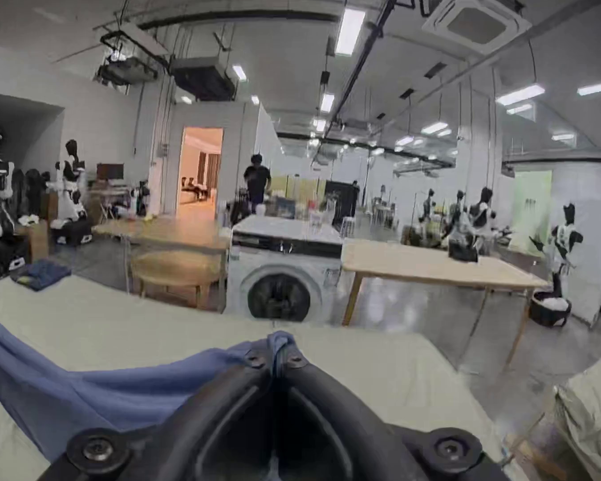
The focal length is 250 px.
How much distance separates the camera from pixel [88, 146], in metres? Tell me briefly. Estimated at 3.67 metres.
Please determine whether pixel [132, 93] is closer to the camera than pixel [451, 282]. Yes or no? No.
distance camera pixel [393, 50]
I need it in metres. Tell me briefly. Roughly 5.18 metres from the viewpoint.
